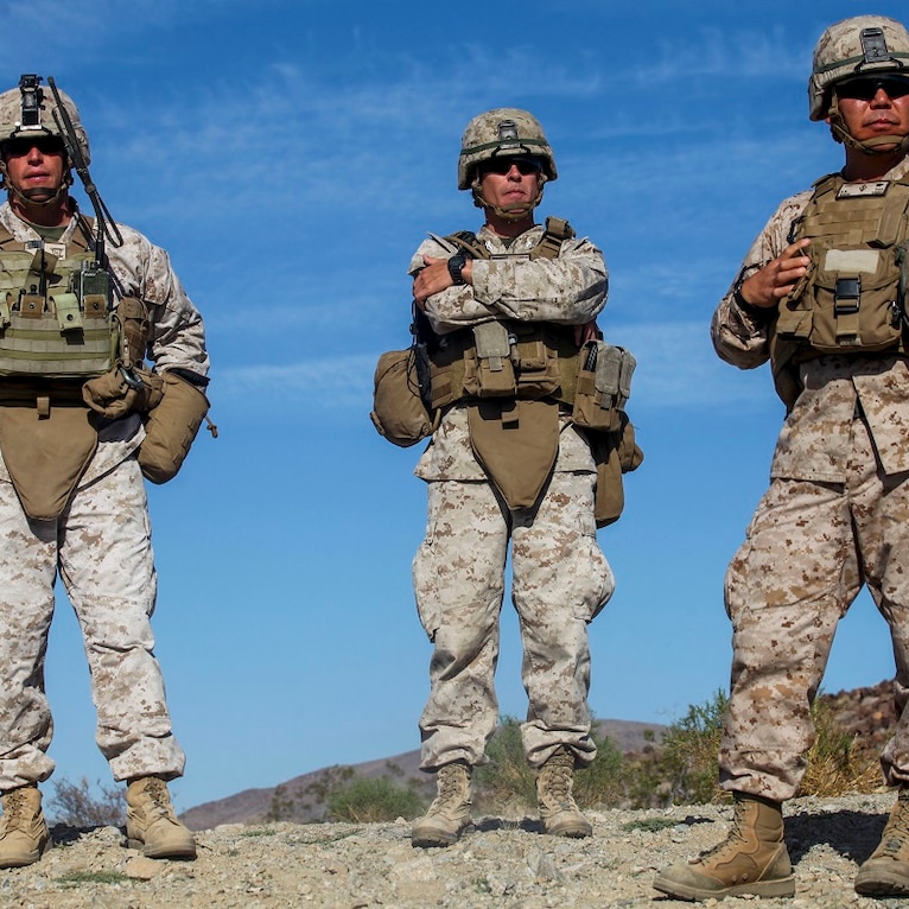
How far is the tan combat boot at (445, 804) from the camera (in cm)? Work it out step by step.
Edge pixels: (468, 764), (430, 847)
Actual size ≈ 40.0 cm
Size in the image = √((468 − 430)² + (847 − 764)²) = 91 px
Focal length ≈ 1670 px
Distance from the camera = focal length × actual size ÷ size in the image = 1670 × 40.0 ÷ 91 = 734.1 cm
